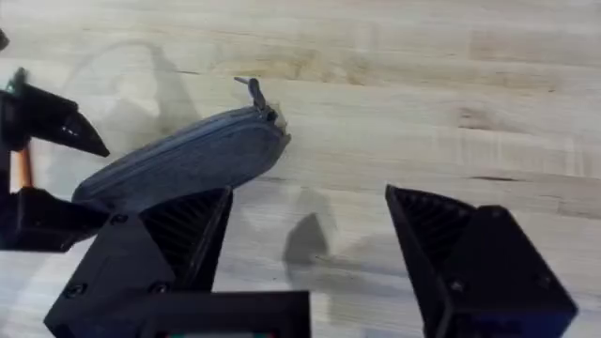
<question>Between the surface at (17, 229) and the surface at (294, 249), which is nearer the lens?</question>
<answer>the surface at (17, 229)</answer>
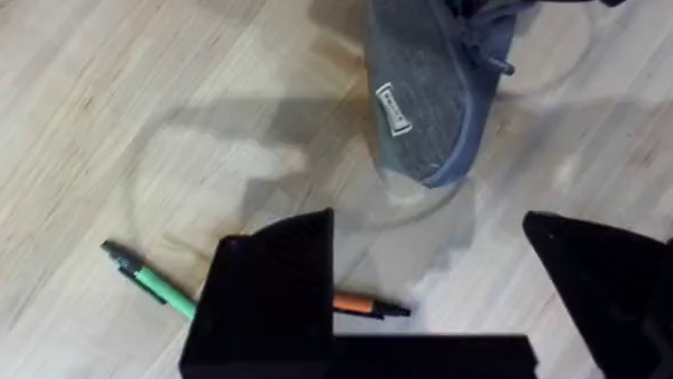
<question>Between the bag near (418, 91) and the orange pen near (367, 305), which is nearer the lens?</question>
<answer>the bag</answer>
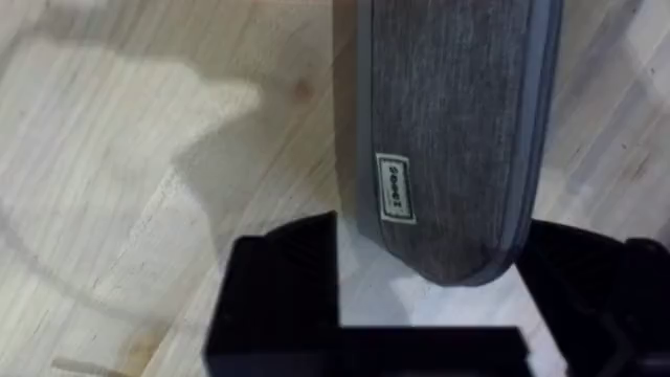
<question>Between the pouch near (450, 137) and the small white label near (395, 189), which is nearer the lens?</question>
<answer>the pouch</answer>
